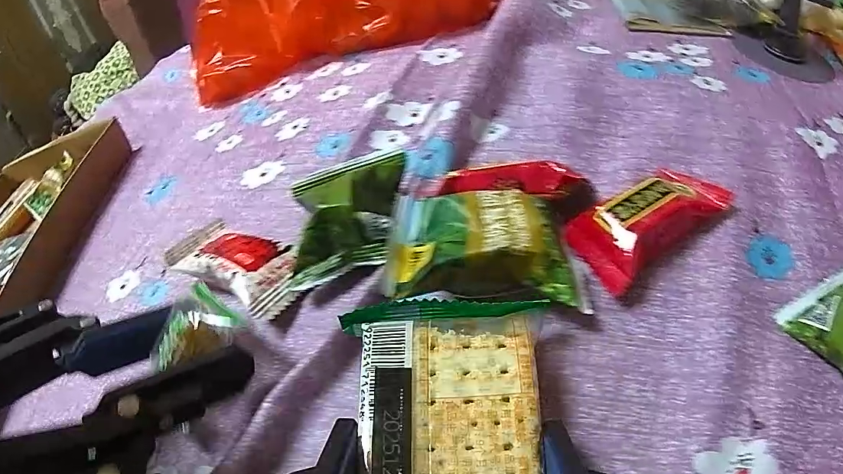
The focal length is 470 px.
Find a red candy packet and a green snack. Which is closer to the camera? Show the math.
Red candy packet: pixel (544, 179), depth ≈ 16.6 cm
Green snack: pixel (472, 245), depth ≈ 14.1 cm
Compare the depths: 14.1 < 16.6
Answer: green snack
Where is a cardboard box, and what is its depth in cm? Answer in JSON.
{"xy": [98, 147], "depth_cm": 27.5}
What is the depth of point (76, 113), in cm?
160.0
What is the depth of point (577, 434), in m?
0.130
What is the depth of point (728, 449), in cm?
11.6
